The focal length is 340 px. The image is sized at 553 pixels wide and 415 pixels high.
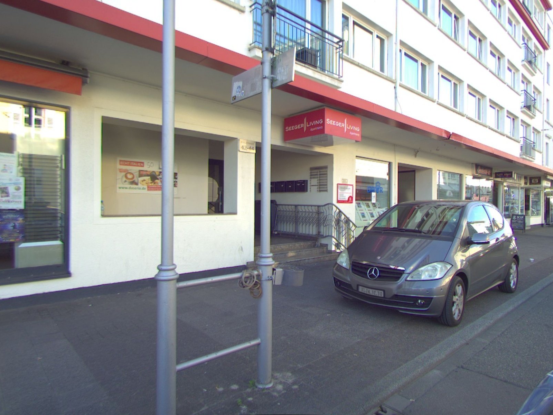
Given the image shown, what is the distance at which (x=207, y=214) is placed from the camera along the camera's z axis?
8.79 m

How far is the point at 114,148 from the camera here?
7.36 m

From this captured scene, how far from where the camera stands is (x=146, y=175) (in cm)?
776

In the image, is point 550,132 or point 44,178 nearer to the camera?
point 44,178

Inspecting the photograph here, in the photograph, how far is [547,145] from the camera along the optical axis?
25.0 m

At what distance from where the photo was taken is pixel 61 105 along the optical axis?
197 inches

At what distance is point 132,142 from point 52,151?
2.56 metres

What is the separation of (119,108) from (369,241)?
4374 mm

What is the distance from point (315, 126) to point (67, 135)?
431 cm

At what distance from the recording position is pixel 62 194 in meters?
5.16

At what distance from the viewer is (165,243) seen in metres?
6.04

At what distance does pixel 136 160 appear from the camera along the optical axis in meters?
7.64

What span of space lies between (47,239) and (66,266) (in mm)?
447

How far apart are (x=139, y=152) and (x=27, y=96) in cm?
301

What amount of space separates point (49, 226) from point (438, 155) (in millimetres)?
12795

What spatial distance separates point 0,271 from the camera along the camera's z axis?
461cm

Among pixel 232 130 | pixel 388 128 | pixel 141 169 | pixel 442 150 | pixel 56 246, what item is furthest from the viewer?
pixel 442 150

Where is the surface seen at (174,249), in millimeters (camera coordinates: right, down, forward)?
(-1807, 720, 6123)

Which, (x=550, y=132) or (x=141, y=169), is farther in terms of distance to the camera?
(x=550, y=132)

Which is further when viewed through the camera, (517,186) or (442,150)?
(517,186)

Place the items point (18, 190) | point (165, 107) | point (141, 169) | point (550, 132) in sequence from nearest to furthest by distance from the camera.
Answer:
point (165, 107) < point (18, 190) < point (141, 169) < point (550, 132)

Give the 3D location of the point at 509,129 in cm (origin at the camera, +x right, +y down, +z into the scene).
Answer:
(1394, -445, 2017)

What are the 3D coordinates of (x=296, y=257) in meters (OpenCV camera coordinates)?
(0.49, 1.13, 8.08)
